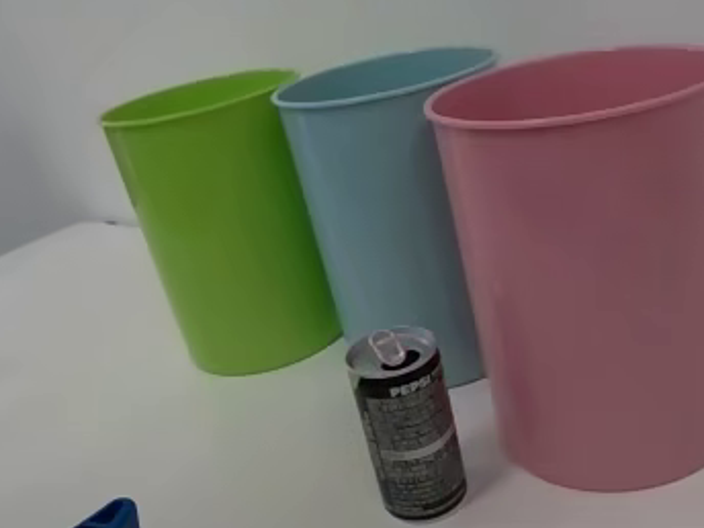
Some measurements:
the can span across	5.0 cm
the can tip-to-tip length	11.3 cm
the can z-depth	43.9 cm
